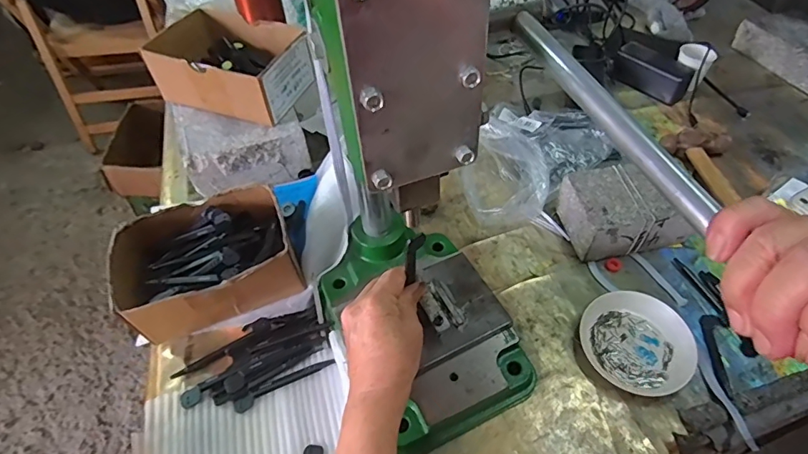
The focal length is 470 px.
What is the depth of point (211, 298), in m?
0.478
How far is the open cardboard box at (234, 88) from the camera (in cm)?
60.3
